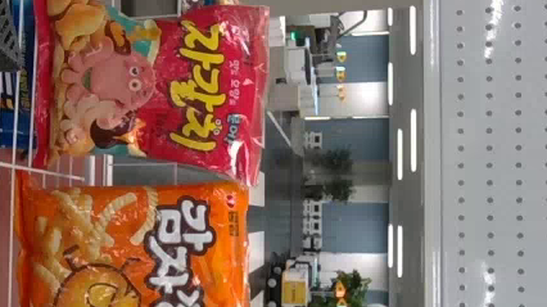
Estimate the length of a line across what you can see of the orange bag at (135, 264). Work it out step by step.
Actual span ≈ 20.6 cm
Opposite edges: (19, 268), (247, 261)
Span in the image = √((247 - 19)² + (268 - 261)²) = 228 px
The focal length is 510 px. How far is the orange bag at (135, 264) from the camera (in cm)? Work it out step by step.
Depth = focal length · actual span / span in the image = 510 · 20.6 / 228 = 46.1 cm
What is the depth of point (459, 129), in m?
0.458
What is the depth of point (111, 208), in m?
0.437
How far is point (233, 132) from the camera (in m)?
0.480
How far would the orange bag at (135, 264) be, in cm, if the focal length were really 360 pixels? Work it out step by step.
Depth = focal length · actual span / span in the image = 360 · 20.6 / 228 = 32.5 cm
